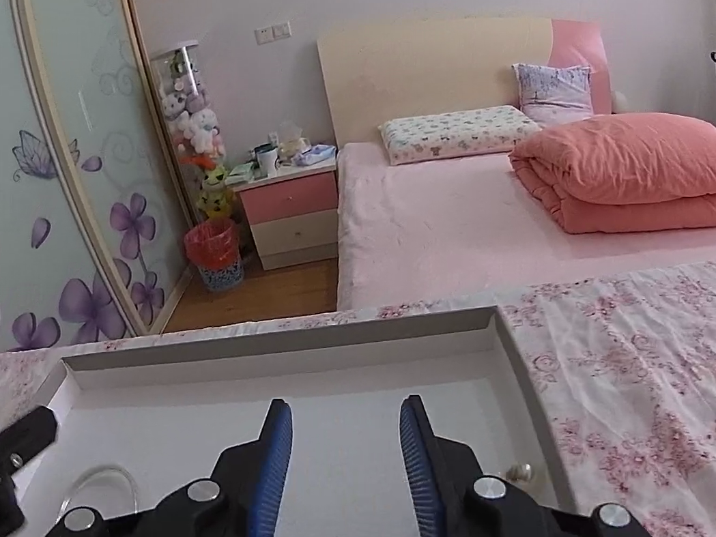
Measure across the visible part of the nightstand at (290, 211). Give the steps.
Real span ≈ 46.5 cm
Endpoints: (282, 166), (300, 263)
Span in pixels = sqrt((300 - 282)^2 + (263 - 166)^2) = 99 px
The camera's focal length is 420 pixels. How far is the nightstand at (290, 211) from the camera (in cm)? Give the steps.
Depth = focal length * real span / span in pixels = 420 * 46.5 / 99 = 197.3 cm
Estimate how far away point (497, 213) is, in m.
1.119
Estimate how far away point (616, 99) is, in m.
1.736
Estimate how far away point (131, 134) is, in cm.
166.3
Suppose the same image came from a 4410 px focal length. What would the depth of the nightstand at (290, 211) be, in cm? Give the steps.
Depth = focal length * real span / span in pixels = 4410 * 46.5 / 99 = 2071.4 cm
